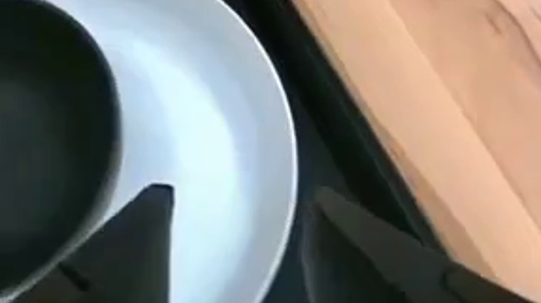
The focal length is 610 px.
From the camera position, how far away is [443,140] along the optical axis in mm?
345

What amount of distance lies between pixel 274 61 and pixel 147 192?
26.1cm

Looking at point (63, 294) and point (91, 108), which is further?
point (91, 108)

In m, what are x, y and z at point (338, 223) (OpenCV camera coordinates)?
(0.009, 0.010, 0.089)

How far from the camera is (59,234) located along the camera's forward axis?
0.290 metres

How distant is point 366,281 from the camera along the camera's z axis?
78 millimetres

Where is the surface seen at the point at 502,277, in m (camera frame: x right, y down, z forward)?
(0.113, 0.062, 0.325)

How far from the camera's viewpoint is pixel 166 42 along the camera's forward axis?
1.153 feet

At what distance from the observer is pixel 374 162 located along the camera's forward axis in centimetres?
32.6

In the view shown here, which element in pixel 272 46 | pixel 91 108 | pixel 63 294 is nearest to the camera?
pixel 63 294

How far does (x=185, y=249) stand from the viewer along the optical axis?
318 mm

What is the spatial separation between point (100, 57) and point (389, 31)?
0.577 ft

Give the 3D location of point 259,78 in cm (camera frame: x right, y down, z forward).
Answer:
(-0.7, -4.0, 33.1)

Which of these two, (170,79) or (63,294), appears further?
(170,79)

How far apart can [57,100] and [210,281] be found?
122mm

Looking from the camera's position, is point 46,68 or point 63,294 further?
point 46,68

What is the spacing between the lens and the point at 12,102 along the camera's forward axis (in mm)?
315

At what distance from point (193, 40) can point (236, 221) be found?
0.107 metres

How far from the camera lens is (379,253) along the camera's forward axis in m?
0.080

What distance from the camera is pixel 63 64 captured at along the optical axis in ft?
0.958

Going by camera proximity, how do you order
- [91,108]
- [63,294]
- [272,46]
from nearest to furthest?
[63,294] → [91,108] → [272,46]

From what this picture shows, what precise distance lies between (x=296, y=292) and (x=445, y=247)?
0.261 ft

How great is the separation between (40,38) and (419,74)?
0.207m
